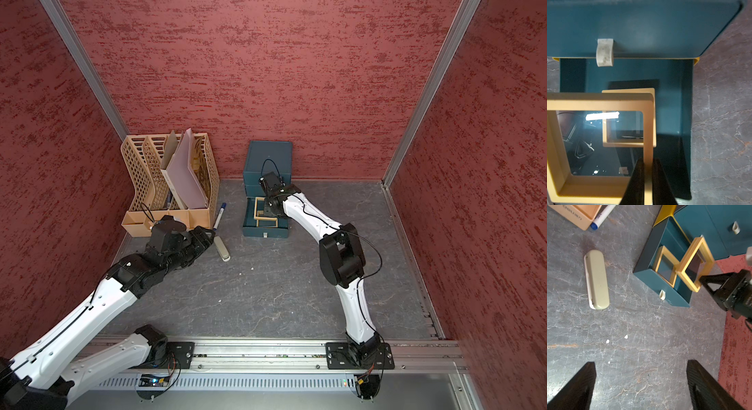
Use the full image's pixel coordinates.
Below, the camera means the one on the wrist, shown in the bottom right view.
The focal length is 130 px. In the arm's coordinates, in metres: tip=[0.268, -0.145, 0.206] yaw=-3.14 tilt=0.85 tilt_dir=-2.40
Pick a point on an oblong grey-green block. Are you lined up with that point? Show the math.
Oblong grey-green block: at (597, 279)
Where the gripper would land, going straight down: (574, 327)
Gap right in the picture ≈ 0.026 m
Gap up in the picture ≈ 0.084 m
Picture right, in the arm's axes = (cos(yaw), sin(yaw)) = (cos(-3.14), sin(-3.14)) = (-1.000, -0.002)
Picture up, in the arm's axes = (-sin(yaw), cos(yaw)) = (0.002, -1.000)
Move = gap right × picture right + gap up × picture up = 0.026 × (-1.000, -0.002) + 0.084 × (0.002, -1.000) = (-0.026, -0.084) m
Target = tip + move = (0.268, -0.145) + (-0.026, -0.084) = (0.242, -0.229) m
Length of the move = √((-0.026)² + (-0.084)²) = 0.088 m
Lined up (within 0.02 m)? 0.088 ≥ 0.02, so no
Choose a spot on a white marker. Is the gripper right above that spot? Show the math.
White marker: at (610, 208)
Where the gripper would land, going straight down: (574, 327)
Gap right in the picture ≈ 0.063 m
Gap up in the picture ≈ 0.243 m
Picture right, in the arm's axes = (cos(yaw), sin(yaw)) = (cos(-3.14), sin(-3.14)) = (-1.000, -0.002)
Picture up, in the arm's axes = (-sin(yaw), cos(yaw)) = (0.002, -1.000)
Move = gap right × picture right + gap up × picture up = 0.063 × (-1.000, -0.002) + 0.243 × (0.002, -1.000) = (-0.063, -0.243) m
Target = tip + move = (0.268, -0.145) + (-0.063, -0.243) = (0.205, -0.388) m
Length of the move = √((-0.063)² + (-0.243)²) = 0.251 m
Lined up (within 0.02 m)? 0.251 ≥ 0.02, so no
